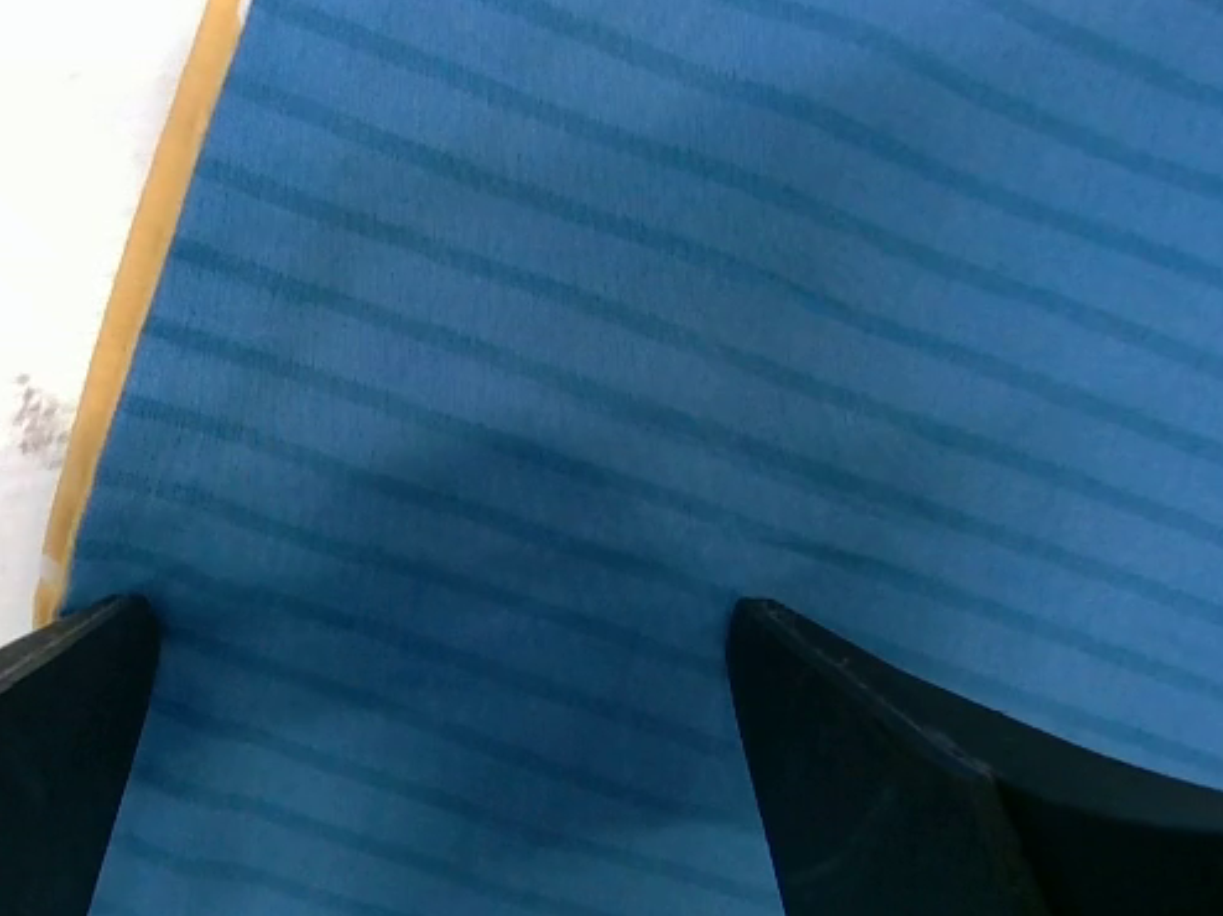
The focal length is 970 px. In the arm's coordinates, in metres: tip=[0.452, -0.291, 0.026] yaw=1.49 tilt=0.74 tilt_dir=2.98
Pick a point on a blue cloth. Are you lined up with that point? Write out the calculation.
Blue cloth: at (654, 261)
Going straight down, the gripper lands at: (441, 616)
Error right in the image ≈ 0.031 m
Error up in the image ≈ 0.053 m
Image right, in the arm's axes = (cos(yaw), sin(yaw)) = (cos(1.49), sin(1.49)) = (0.081, 0.997)
Image up, in the arm's axes = (-sin(yaw), cos(yaw)) = (-0.997, 0.081)
Move = error right · image right + error up · image up = 0.031 · (0.081, 0.997) + 0.053 · (-0.997, 0.081) = (-0.050, 0.035) m
Goal = tip + move = (0.452, -0.291) + (-0.050, 0.035) = (0.402, -0.256) m
Length of the move = √((-0.050)² + 0.035²) = 0.061 m
Lined up (within 0.02 m)? 0.061 ≥ 0.02, so no
